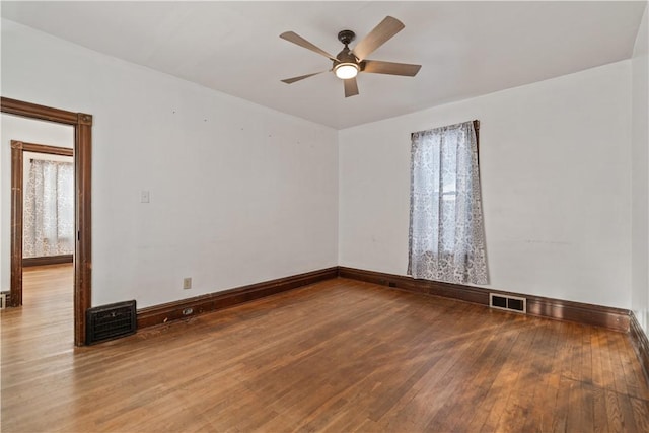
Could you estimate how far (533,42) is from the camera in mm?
2678

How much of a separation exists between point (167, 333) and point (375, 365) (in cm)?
208

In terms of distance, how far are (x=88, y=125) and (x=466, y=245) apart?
4.46 meters

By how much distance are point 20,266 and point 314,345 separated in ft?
13.2

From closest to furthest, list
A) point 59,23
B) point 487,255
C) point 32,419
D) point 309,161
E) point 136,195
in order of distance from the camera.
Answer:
point 32,419, point 59,23, point 136,195, point 487,255, point 309,161

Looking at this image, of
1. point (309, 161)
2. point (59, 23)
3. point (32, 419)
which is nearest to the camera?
point (32, 419)

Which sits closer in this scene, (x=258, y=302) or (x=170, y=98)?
(x=170, y=98)

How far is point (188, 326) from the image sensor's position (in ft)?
10.6

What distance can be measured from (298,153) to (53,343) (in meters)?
3.70

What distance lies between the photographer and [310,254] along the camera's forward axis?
201 inches

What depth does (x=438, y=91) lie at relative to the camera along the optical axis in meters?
3.79

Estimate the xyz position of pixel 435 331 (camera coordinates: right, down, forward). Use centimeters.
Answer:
(115, 119, 311)

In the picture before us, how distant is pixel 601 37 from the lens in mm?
2627

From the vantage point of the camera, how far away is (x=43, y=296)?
13.6ft

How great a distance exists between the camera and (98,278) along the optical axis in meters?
2.88

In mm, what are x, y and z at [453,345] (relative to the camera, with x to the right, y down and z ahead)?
(1194, 1189, 2770)

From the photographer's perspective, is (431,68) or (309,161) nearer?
(431,68)

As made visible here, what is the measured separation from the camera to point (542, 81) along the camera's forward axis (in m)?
3.48

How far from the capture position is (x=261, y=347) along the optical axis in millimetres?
2719

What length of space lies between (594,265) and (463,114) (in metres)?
2.34

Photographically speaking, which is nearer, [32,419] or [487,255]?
[32,419]

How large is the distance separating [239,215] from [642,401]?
4.03 m

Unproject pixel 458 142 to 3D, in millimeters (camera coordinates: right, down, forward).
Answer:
(1831, -1009, 4086)
